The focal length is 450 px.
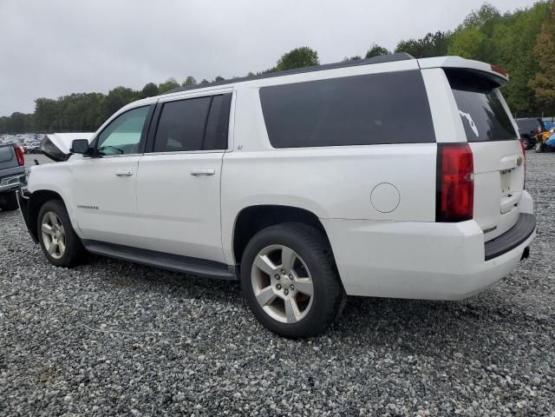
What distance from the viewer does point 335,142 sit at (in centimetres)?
290

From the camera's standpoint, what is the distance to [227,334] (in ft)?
11.0

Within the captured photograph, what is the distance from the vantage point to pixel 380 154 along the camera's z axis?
265cm

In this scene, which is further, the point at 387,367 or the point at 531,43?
the point at 531,43

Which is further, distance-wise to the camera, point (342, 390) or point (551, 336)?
point (551, 336)

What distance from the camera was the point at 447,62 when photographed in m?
2.65

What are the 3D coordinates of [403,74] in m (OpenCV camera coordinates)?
(0.76, -0.81, 2.71)

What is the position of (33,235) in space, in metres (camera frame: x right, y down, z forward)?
(-2.99, 0.34, 5.49)

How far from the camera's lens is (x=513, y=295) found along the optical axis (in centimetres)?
388

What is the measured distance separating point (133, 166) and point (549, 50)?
140 feet

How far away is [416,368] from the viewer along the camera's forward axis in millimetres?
2812

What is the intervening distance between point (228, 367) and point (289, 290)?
2.15ft

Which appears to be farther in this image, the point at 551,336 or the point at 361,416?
the point at 551,336

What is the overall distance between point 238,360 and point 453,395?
133 centimetres

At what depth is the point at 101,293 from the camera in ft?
14.2

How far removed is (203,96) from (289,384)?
92.1 inches

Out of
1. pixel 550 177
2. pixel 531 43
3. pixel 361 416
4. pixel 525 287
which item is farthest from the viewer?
pixel 531 43

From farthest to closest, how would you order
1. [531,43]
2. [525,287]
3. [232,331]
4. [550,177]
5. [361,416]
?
[531,43] → [550,177] → [525,287] → [232,331] → [361,416]

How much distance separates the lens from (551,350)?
9.73 feet

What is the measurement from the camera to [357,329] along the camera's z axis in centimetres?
336

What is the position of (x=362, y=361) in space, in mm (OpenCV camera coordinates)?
(559, 1001, 2928)

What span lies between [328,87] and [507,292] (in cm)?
249

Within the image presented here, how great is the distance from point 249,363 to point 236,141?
1.59 m
